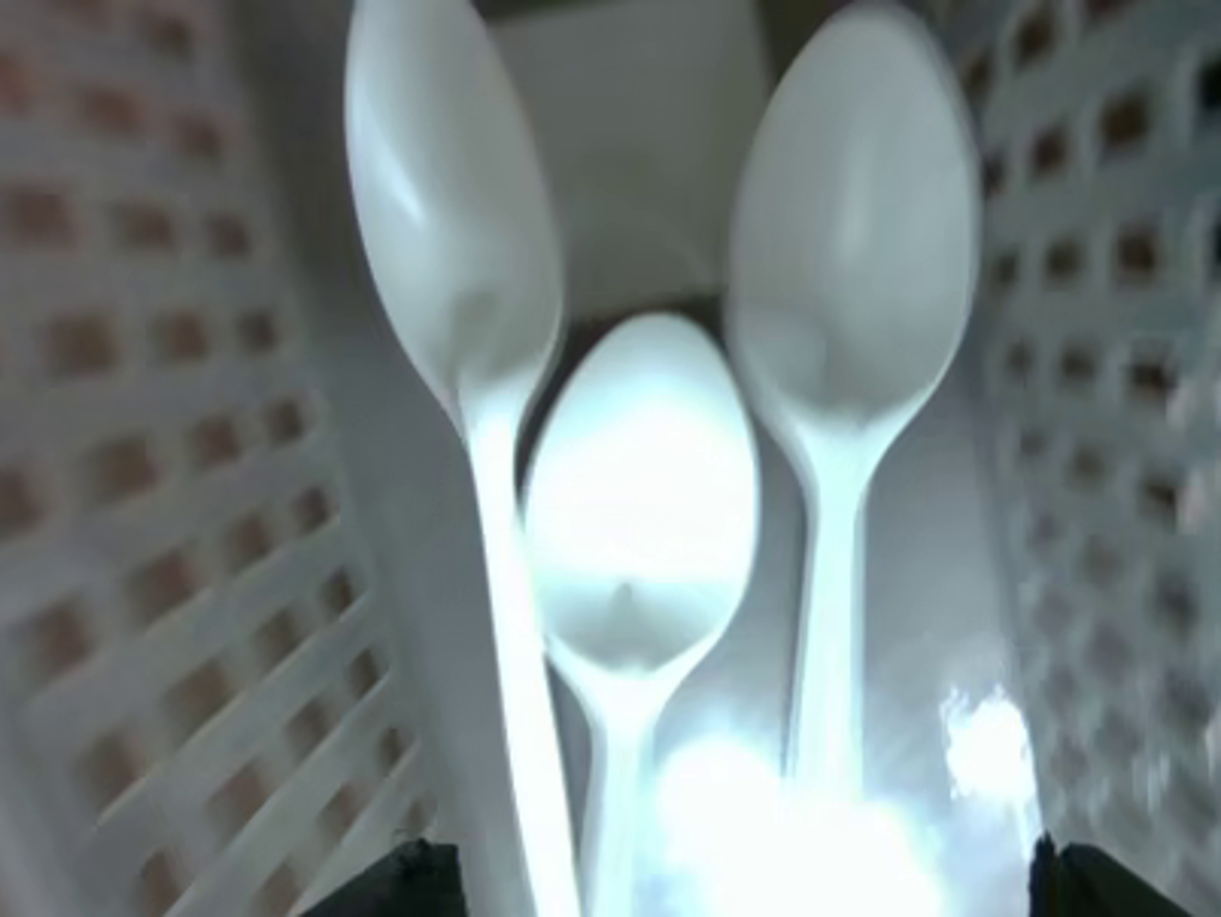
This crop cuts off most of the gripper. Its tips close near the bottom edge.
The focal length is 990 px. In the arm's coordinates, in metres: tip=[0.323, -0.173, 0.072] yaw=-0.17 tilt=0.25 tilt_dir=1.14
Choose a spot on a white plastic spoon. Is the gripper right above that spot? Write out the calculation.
White plastic spoon: at (806, 253)
Where the gripper would land: (698, 641)
Offset right in the image ≈ 0.014 m
Offset up in the image ≈ 0.065 m
Image right, in the arm's axes = (cos(yaw), sin(yaw)) = (cos(-0.17), sin(-0.17)) = (0.986, -0.169)
Image up, in the arm's axes = (-sin(yaw), cos(yaw)) = (0.169, 0.986)
Move = offset right * image right + offset up * image up = 0.014 * (0.986, -0.169) + 0.065 * (0.169, 0.986) = (0.025, 0.062) m
Goal = tip + move = (0.323, -0.173) + (0.025, 0.062) = (0.348, -0.111) m
Distance to move = sqrt(0.025^2 + 0.062^2) = 0.067 m
Lined up (within 0.02 m)? 0.067 >= 0.02, so no
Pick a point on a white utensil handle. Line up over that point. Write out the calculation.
White utensil handle: at (542, 818)
Where the gripper would land: (698, 641)
Offset right in the image ≈ -0.028 m
Offset up in the image ≈ -0.031 m
Image right, in the arm's axes = (cos(yaw), sin(yaw)) = (cos(-0.17), sin(-0.17)) = (0.986, -0.169)
Image up, in the arm's axes = (-sin(yaw), cos(yaw)) = (0.169, 0.986)
Move = offset right * image right + offset up * image up = -0.028 * (0.986, -0.169) + (-0.031) * (0.169, 0.986) = (-0.033, -0.026) m
Goal = tip + move = (0.323, -0.173) + (-0.033, -0.026) = (0.290, -0.199) m
Distance to move = sqrt((-0.033)^2 + (-0.026)^2) = 0.042 m
Lined up before the move (within 0.02 m)? 0.042 >= 0.02, so no
